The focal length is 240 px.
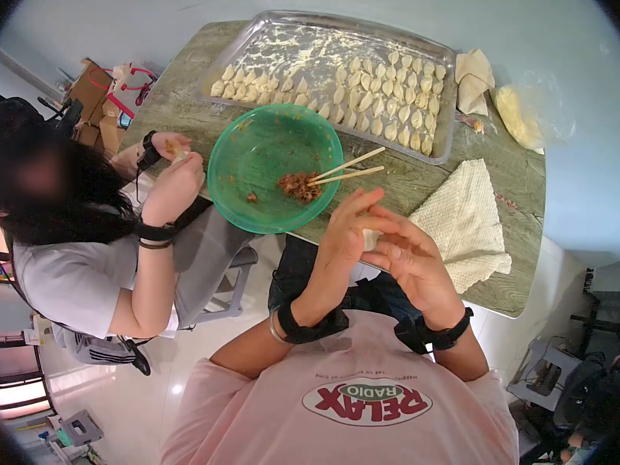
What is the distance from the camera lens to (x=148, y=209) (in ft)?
0.920

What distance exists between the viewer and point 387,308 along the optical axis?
427mm

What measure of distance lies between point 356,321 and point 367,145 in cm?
32.8

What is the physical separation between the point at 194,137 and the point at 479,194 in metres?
0.661

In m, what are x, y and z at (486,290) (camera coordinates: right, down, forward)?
(0.363, 0.123, 0.380)

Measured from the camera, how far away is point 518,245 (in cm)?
38.4

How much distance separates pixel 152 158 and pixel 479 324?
164.3cm

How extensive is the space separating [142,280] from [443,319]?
0.430 metres

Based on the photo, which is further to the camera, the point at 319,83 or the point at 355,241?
the point at 319,83

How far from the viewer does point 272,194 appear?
45.2cm

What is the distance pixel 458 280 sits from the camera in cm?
38.1

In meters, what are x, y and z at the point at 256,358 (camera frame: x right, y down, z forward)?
(-0.069, 0.165, 0.274)

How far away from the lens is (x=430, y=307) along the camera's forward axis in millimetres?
258

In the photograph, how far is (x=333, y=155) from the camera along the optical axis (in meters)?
0.378

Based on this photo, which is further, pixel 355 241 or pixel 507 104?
pixel 507 104

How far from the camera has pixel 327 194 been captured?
37.3 cm

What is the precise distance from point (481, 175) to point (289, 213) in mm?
416

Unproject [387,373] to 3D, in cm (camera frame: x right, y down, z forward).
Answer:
(8.9, 16.5, 23.0)

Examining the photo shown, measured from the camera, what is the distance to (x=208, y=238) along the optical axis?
0.610m

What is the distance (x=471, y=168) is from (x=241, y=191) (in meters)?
0.479
